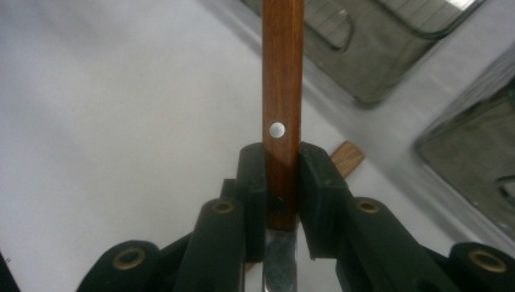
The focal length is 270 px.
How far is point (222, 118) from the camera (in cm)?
18.4
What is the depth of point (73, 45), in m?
0.210
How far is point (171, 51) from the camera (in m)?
0.202
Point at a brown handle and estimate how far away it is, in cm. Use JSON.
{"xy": [283, 73], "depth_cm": 8.0}
